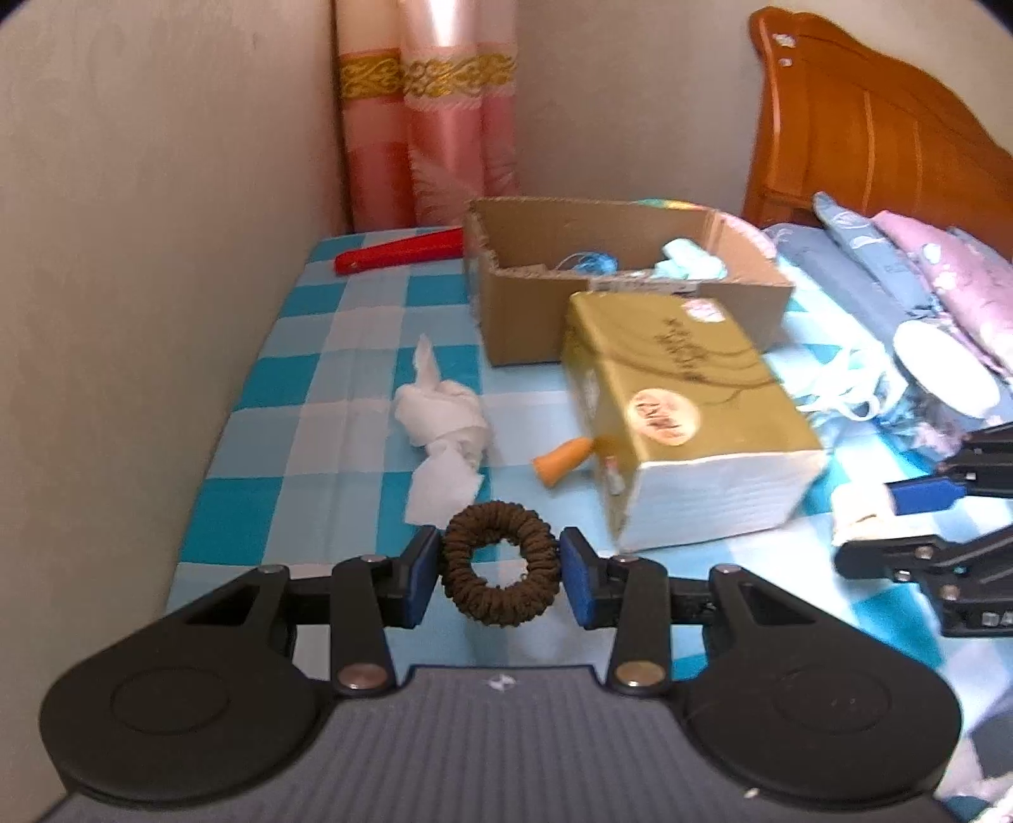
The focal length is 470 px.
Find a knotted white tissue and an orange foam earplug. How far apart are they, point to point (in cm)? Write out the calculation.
Knotted white tissue: at (441, 418), depth ≈ 22.4 cm
Orange foam earplug: at (564, 458), depth ≈ 22.5 cm
Gap across the image ≈ 6.2 cm
Depth gap = 22.5 − 22.4 = 0.1 cm
Distance = √(gap across the image² + depth gap²) = √(6.2² + 0.1²) = 6.2 cm
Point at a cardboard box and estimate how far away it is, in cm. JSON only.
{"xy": [704, 449], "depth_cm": 16.9}
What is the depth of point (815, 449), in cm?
17.1
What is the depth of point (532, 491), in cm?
23.0
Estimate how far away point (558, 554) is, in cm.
13.6
